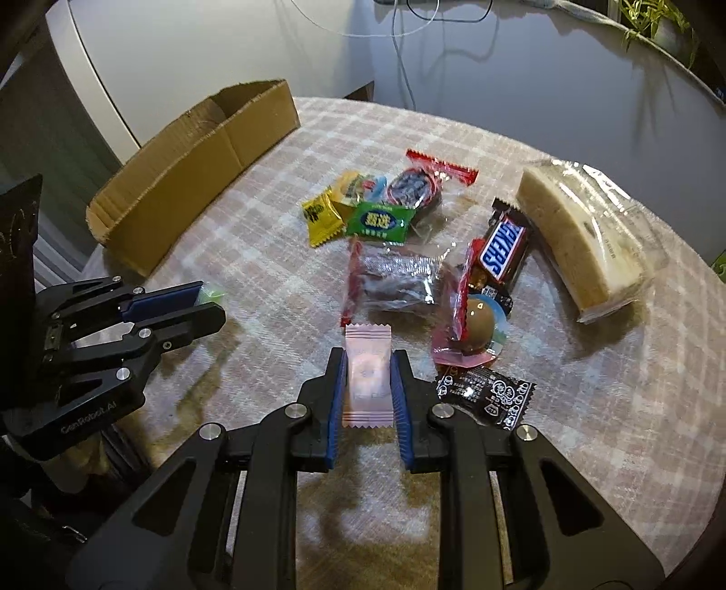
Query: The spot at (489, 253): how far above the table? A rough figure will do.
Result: Roughly 18 mm.
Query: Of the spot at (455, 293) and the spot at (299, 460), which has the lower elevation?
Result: The spot at (455, 293).
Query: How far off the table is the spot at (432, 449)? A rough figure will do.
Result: Roughly 64 mm.
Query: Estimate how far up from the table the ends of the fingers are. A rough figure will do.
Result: Roughly 16 mm.
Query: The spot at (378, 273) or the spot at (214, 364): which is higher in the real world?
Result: The spot at (378, 273).
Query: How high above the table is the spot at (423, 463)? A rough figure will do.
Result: Roughly 64 mm.
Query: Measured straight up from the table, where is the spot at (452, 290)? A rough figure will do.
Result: Roughly 25 mm.
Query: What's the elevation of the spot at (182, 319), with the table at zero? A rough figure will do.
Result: Roughly 44 mm.
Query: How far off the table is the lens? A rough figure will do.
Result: Roughly 146 mm.
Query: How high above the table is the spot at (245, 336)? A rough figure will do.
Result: Roughly 0 mm.
